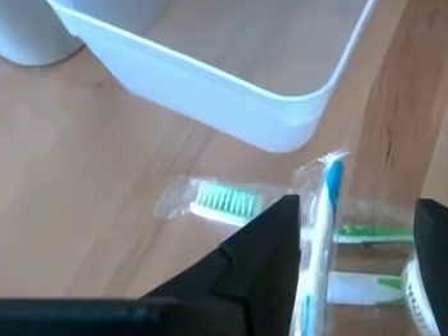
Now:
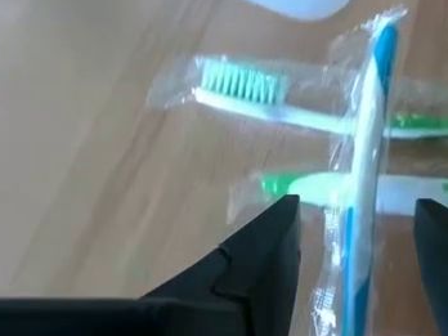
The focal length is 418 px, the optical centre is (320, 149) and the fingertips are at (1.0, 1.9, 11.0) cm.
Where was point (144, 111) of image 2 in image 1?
[147, 219]
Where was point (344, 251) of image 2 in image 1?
[303, 329]
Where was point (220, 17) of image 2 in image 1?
[211, 148]
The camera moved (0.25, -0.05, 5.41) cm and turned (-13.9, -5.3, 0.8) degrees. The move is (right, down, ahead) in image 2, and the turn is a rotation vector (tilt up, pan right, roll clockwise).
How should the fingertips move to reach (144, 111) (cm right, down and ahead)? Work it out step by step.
Match in image 1: (147, 219)
Lens distortion: small
With the camera's turn undone = (147, 219) rotated by (13.9, 5.3, -0.8) degrees = (193, 118)
Disparity in x = 193 - 144 = 49 px
Pixels from centre = 193 - 320 = -127 px
Depth = (focal length * move right - pixels from centre * move ahead) / disparity = (418 * 0.25 - (-127) * 5.41) / 49 = (104.5 - (-687.07)) / 49 = 791.57 / 49 = 16.2 cm
Right of the camera = (x - centre x) * depth / focal length = (144 - 320) * 16.2 / 418 = -6.8 cm
Down from the camera = (y - centre y) * depth / focal length = (111 - 149) * 16.2 / 418 = -1.5 cm
From the fingertips = (right, down, depth) - fingertips = (-6.8, -1.5, 16.2) - (1.0, 1.9, 11.0) = (-7.8, -3.4, 5.2) cm
Between the fingers? no
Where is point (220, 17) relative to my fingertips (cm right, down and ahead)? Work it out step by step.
Match in image 1: (211, 148)
Lens distortion: small
With the camera's turn undone = (211, 148) rotated by (13.9, 5.3, -0.8) degrees = (248, 47)
Disparity in y = 47 - 17 = 30 px
Pixels from centre = 47 - 149 = -102 px
Depth = (focal length * move down - pixels from centre * move ahead) / disparity = (418 * (-0.05) - (-102) * 5.41) / 30 = (-20.9 - (-551.82)) / 30 = 530.92 / 30 = 17.7 cm
Right of the camera = (x - centre x) * depth / focal length = (220 - 320) * 17.7 / 418 = -4.2 cm
Down from the camera = (y - centre y) * depth / focal length = (17 - 149) * 17.7 / 418 = -5.6 cm
From the fingertips = (right, down, depth) - fingertips = (-4.2, -5.6, 17.7) - (1.0, 1.9, 11.0) = (-5.2, -7.5, 6.7) cm
Between the fingers? no
